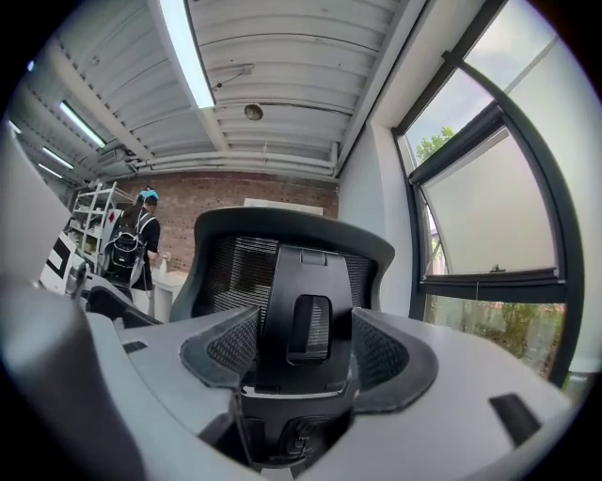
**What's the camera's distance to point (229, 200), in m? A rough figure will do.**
About 2.10 m.

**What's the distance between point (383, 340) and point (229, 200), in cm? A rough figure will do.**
Close to 245 cm.

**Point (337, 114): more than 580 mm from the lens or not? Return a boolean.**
true

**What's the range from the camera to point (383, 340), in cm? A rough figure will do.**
7 cm, roughly.

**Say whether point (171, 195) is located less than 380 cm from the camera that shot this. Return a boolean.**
true

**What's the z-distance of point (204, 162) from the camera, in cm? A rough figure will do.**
190 cm or so.

